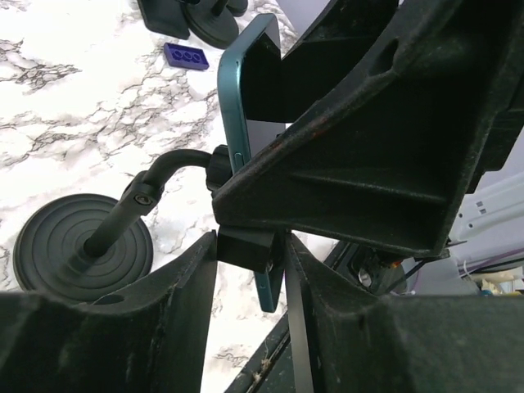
Operator: How long is the blue brick from one end to the other?
Robot: 67 mm
Operator: Say which is more distant from the camera: the blue brick or the phone.
Robot: the blue brick
